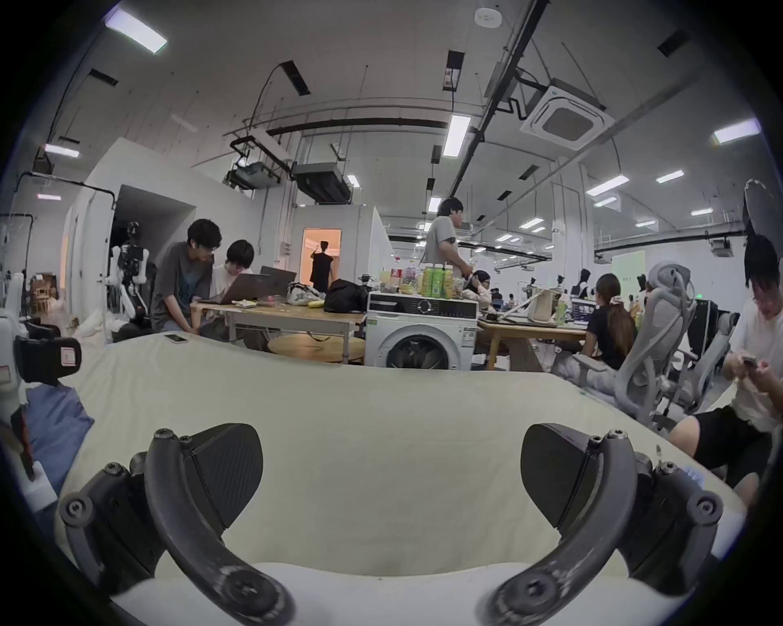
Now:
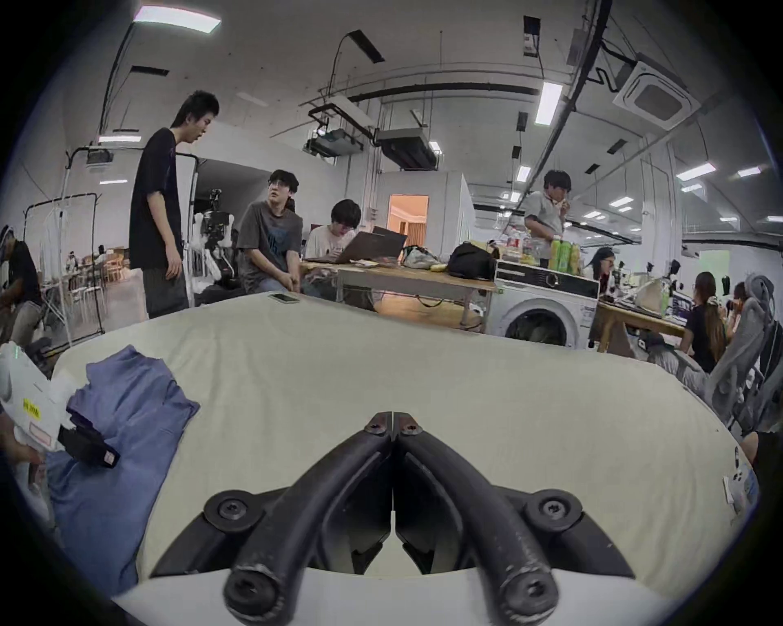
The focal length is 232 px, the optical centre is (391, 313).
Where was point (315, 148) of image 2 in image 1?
[234, 180]
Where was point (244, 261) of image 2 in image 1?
[149, 300]
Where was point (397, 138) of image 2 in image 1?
[312, 173]
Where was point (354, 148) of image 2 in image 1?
[271, 182]
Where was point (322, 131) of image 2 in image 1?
[242, 163]
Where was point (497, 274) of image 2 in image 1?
[370, 306]
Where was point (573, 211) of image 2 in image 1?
[487, 236]
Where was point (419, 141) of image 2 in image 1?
[332, 175]
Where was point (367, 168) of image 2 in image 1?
[283, 202]
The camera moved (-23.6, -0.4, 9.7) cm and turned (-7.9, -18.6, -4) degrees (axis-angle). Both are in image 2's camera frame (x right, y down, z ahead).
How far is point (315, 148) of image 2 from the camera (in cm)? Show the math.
In image 1: (234, 180)
Lens distortion: too large to triangulate
Depth by eye ~ 457.9 cm
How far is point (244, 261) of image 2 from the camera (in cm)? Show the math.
In image 1: (149, 300)
Lens distortion: too large to triangulate
Depth by eye ~ 127.2 cm
